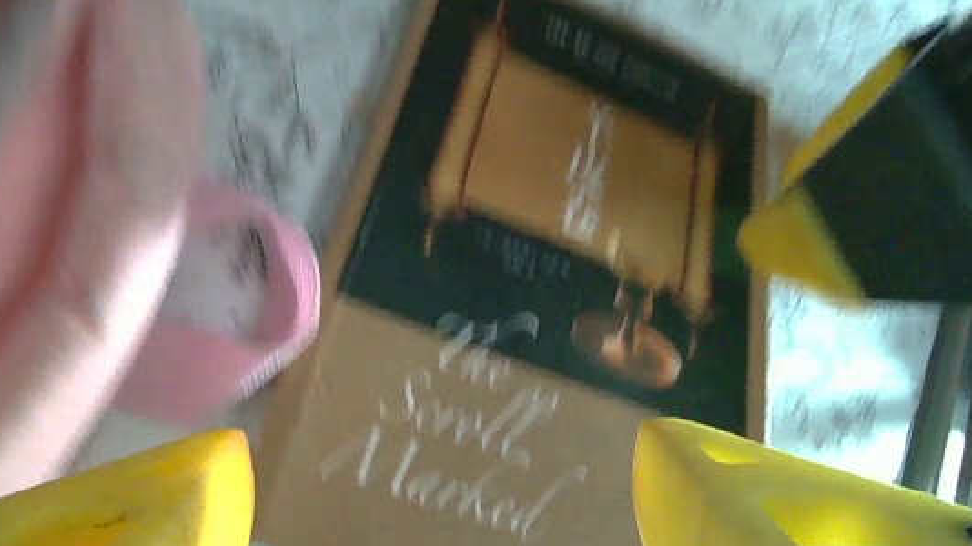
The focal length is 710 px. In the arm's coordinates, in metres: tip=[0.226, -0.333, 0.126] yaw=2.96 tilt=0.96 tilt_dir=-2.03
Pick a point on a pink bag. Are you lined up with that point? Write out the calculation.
Pink bag: pixel (20, 55)
Going straight down, the gripper lands at: (304, 500)
Gap right in the image ≈ -0.070 m
Gap up in the image ≈ 0.073 m
Image right, in the arm's axes = (cos(yaw), sin(yaw)) = (cos(2.96), sin(2.96)) = (-0.984, 0.181)
Image up, in the arm's axes = (-sin(yaw), cos(yaw)) = (-0.181, -0.984)
Move = gap right × image right + gap up × image up = -0.070 × (-0.984, 0.181) + 0.073 × (-0.181, -0.984) = (0.056, -0.085) m
New position = tip + move = (0.226, -0.333) + (0.056, -0.085) = (0.282, -0.418) m
Length of the move = √(0.056² + (-0.085)²) = 0.102 m
Lined up (within 0.02 m)? 0.102 ≥ 0.02, so no
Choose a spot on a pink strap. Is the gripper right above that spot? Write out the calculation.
Pink strap: pixel (192, 372)
Going straight down, the gripper lands at: (304, 500)
Gap right in the image ≈ -0.029 m
Gap up in the image ≈ 0.030 m
Image right, in the arm's axes = (cos(yaw), sin(yaw)) = (cos(2.96), sin(2.96)) = (-0.984, 0.181)
Image up, in the arm's axes = (-sin(yaw), cos(yaw)) = (-0.181, -0.984)
Move = gap right × image right + gap up × image up = -0.029 × (-0.984, 0.181) + 0.030 × (-0.181, -0.984) = (0.023, -0.035) m
New position = tip + move = (0.226, -0.333) + (0.023, -0.035) = (0.249, -0.368) m
Length of the move = √(0.023² + (-0.035)²) = 0.042 m
Lined up (within 0.02 m)? 0.042 ≥ 0.02, so no
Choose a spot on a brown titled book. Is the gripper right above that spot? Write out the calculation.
Brown titled book: pixel (543, 290)
Going straight down, the gripper lands at: (304, 500)
Gap right in the image ≈ 0.068 m
Gap up in the image ≈ 0.059 m
Image right, in the arm's axes = (cos(yaw), sin(yaw)) = (cos(2.96), sin(2.96)) = (-0.984, 0.181)
Image up, in the arm's axes = (-sin(yaw), cos(yaw)) = (-0.181, -0.984)
Move = gap right × image right + gap up × image up = 0.068 × (-0.984, 0.181) + 0.059 × (-0.181, -0.984) = (-0.078, -0.046) m
New position = tip + move = (0.226, -0.333) + (-0.078, -0.046) = (0.148, -0.379) m
Length of the move = √((-0.078)² + (-0.046)²) = 0.091 m
Lined up (within 0.02 m)? 0.091 ≥ 0.02, so no
